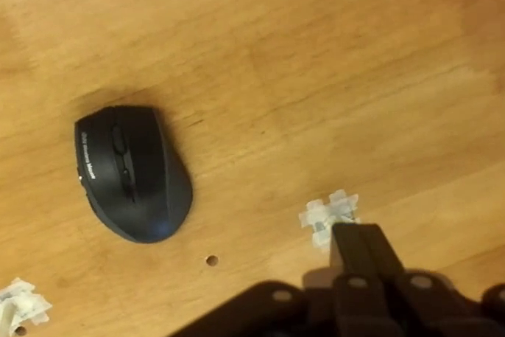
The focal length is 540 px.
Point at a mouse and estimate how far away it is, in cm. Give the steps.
Position in the image: (130, 165)
Endpoints: (103, 109), (161, 239)
Size in pixels = √((161 - 103)² + (239 - 109)²) = 142 px
True size ≈ 9.8 cm
Distance from the camera = focal length × true size / size in pixels = 540 × 9.8 / 142 = 37.3 cm
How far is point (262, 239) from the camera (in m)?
0.419
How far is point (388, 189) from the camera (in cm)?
41.7
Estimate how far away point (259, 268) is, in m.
0.430
